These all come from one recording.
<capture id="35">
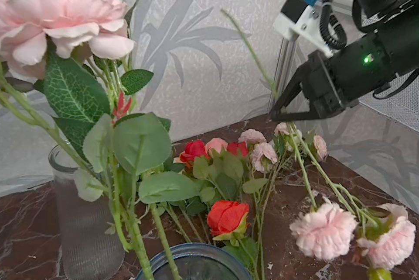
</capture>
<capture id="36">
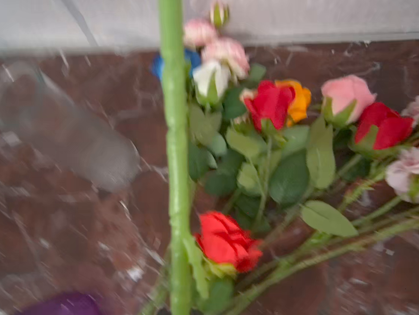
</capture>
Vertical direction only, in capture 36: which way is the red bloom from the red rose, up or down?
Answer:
Up.
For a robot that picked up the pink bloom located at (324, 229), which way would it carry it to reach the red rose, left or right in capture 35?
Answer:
Left.
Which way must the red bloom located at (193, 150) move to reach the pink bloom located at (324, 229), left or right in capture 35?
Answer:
Right.
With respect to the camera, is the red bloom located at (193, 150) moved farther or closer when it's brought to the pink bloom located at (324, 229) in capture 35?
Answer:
Closer.
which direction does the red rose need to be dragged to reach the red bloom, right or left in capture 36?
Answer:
Right.
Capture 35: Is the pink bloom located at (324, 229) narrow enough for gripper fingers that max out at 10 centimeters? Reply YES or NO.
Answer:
YES.
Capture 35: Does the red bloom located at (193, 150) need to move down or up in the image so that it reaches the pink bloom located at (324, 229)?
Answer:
Down.
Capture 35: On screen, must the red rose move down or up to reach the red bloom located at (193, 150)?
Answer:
Up.
